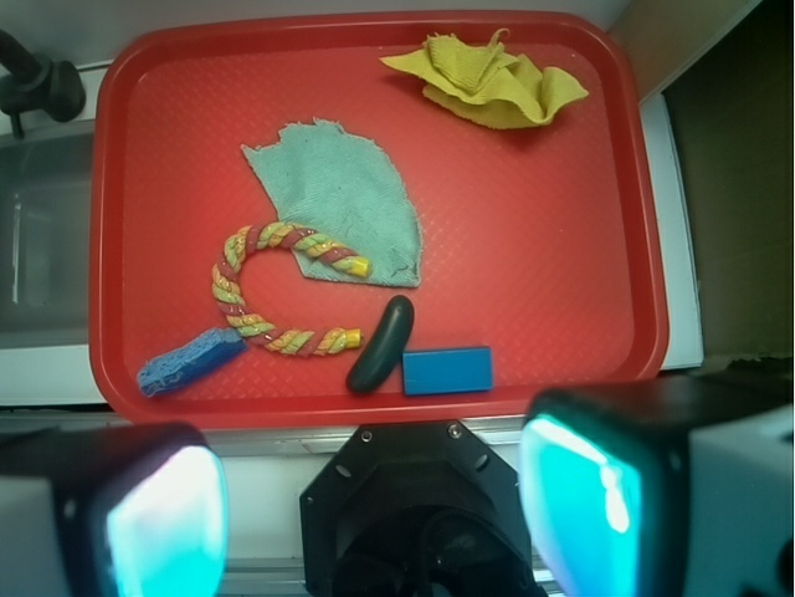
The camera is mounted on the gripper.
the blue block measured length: 6 cm
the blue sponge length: 8 cm
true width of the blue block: 3 cm
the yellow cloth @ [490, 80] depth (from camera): 28 cm
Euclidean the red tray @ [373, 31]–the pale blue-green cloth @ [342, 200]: 14 cm
